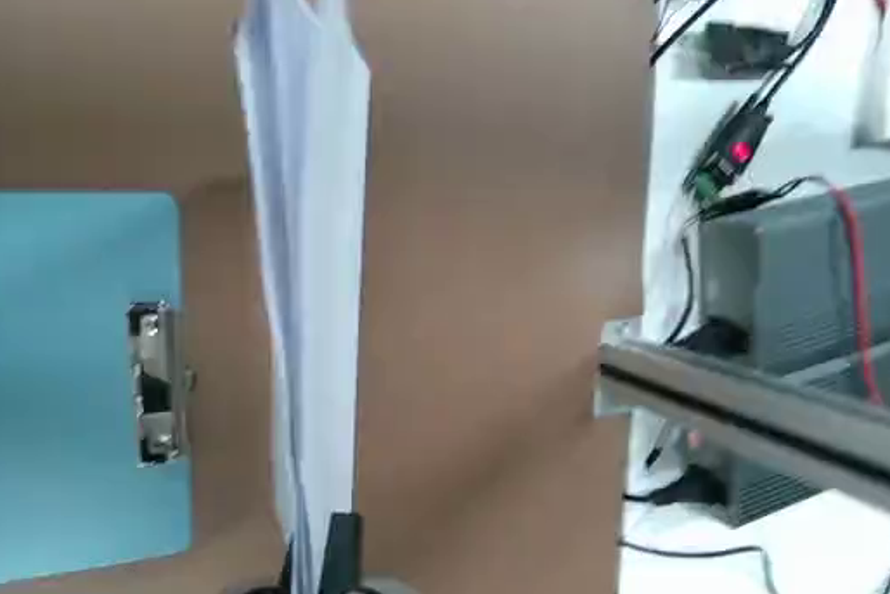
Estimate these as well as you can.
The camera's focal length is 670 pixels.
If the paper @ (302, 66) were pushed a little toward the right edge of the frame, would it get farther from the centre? No.
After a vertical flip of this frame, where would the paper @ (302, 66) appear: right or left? Left.
